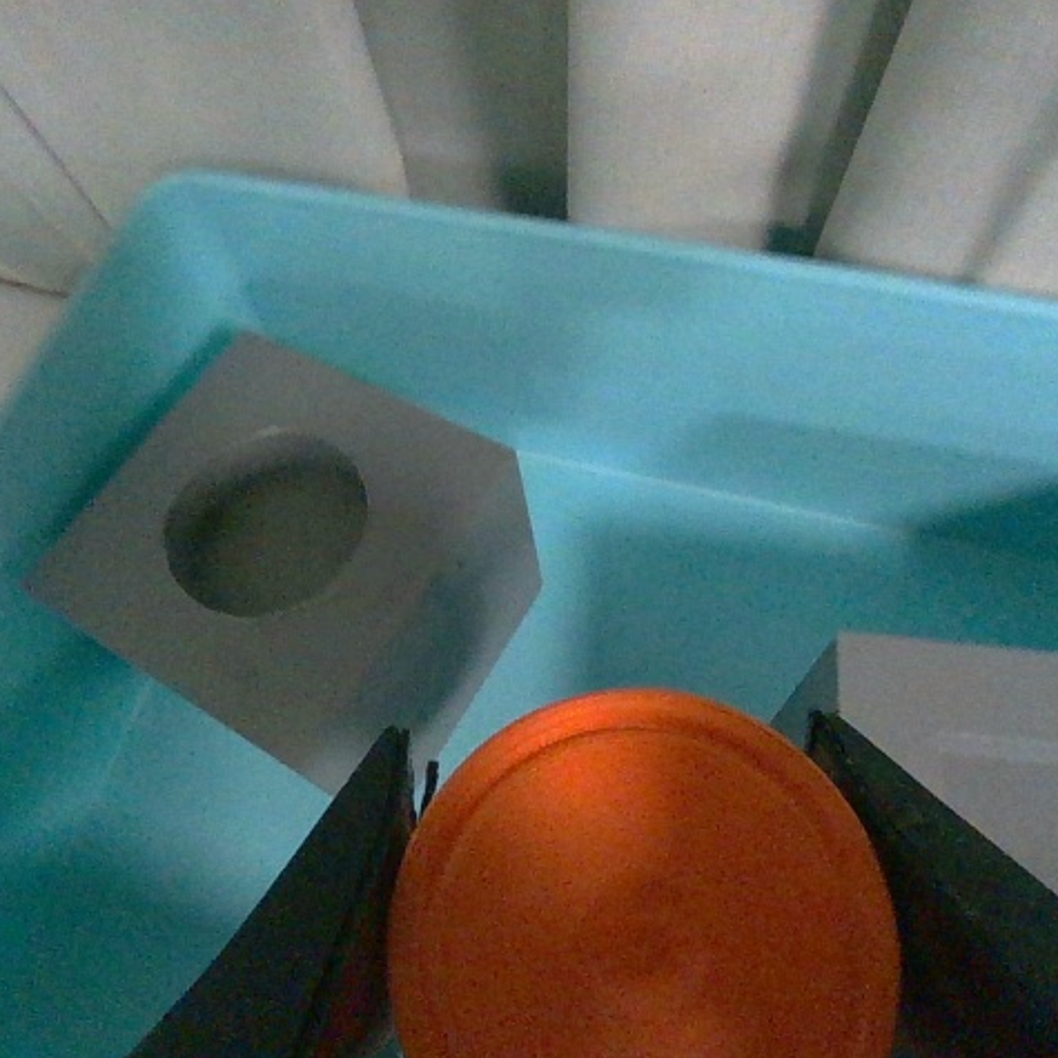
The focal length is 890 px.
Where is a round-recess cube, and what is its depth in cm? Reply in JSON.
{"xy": [288, 566], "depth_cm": 21.0}
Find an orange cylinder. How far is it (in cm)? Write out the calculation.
Location: (644, 892)
Edge pixels: (399, 878), (883, 878)
Size in the image = 883 - 399 = 484 px
Real size ~ 4.3 cm
Depth = focal length * real size / size in the image = 890 * 4.3 / 484 = 7.9 cm
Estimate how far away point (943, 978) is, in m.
0.072
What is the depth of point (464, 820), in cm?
8.0
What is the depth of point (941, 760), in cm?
17.2
